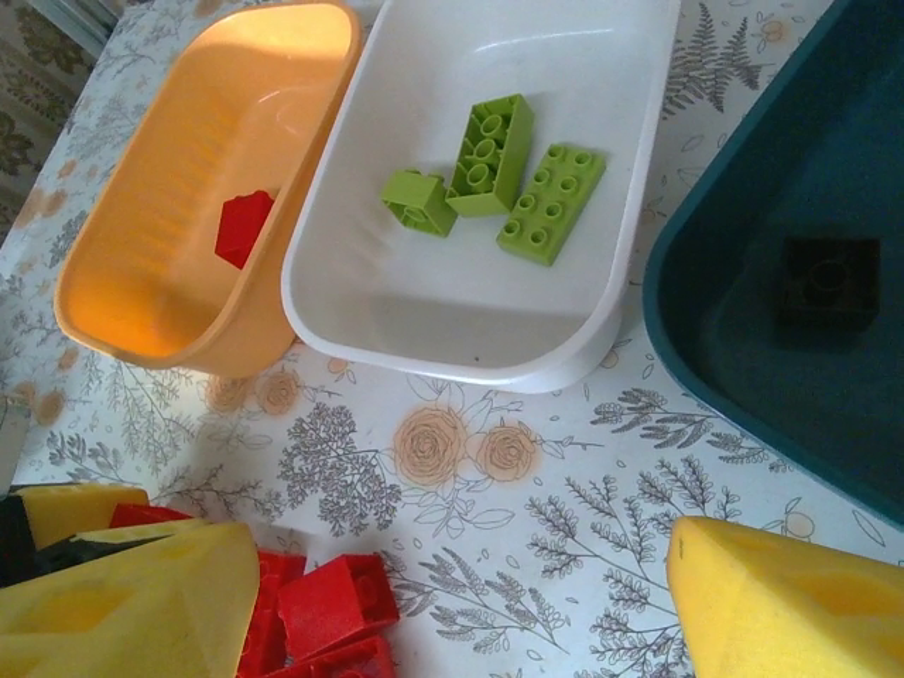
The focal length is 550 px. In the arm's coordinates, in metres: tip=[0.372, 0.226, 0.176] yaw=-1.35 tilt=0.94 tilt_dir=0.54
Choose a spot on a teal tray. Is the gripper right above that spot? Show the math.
Teal tray: at (735, 325)
Spot straight below the gripper: (613, 571)
Gap right in the picture ≈ 0.065 m
Gap up in the picture ≈ 0.095 m
Picture right, in the arm's axes = (cos(yaw), sin(yaw)) = (cos(-1.35), sin(-1.35)) = (0.219, -0.976)
Picture up, in the arm's axes = (-sin(yaw), cos(yaw)) = (0.976, 0.219)
Move = gap right * picture right + gap up * picture up = 0.065 * (0.219, -0.976) + 0.095 * (0.976, 0.219) = (0.107, -0.043) m
New position = tip + move = (0.372, 0.226) + (0.107, -0.043) = (0.479, 0.183) m
Distance to move = sqrt(0.107^2 + (-0.043)^2) = 0.115 m
Lined up (within 0.02 m)? 0.115 >= 0.02, so no
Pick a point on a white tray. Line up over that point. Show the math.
White tray: at (424, 311)
Spot straight below the gripper: (613, 571)
Gap right in the picture ≈ -0.084 m
Gap up in the picture ≈ 0.135 m
Picture right, in the arm's axes = (cos(yaw), sin(yaw)) = (cos(-1.35), sin(-1.35)) = (0.219, -0.976)
Picture up, in the arm's axes = (-sin(yaw), cos(yaw)) = (0.976, 0.219)
Move = gap right * picture right + gap up * picture up = -0.084 * (0.219, -0.976) + 0.135 * (0.976, 0.219) = (0.113, 0.112) m
New position = tip + move = (0.372, 0.226) + (0.113, 0.112) = (0.485, 0.338) m
Distance to move = sqrt(0.113^2 + 0.112^2) = 0.159 m
Lined up before the move (within 0.02 m)? 0.159 >= 0.02, so no
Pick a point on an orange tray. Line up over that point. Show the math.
Orange tray: at (127, 283)
Spot straight below the gripper: (613, 571)
Gap right in the picture ≈ -0.295 m
Gap up in the picture ≈ 0.188 m
Picture right, in the arm's axes = (cos(yaw), sin(yaw)) = (cos(-1.35), sin(-1.35)) = (0.219, -0.976)
Picture up, in the arm's axes = (-sin(yaw), cos(yaw)) = (0.976, 0.219)
Move = gap right * picture right + gap up * picture up = -0.295 * (0.219, -0.976) + 0.188 * (0.976, 0.219) = (0.119, 0.329) m
New position = tip + move = (0.372, 0.226) + (0.119, 0.329) = (0.491, 0.555) m
Distance to move = sqrt(0.119^2 + 0.329^2) = 0.350 m
Lined up before the move (within 0.02 m)? 0.350 >= 0.02, so no
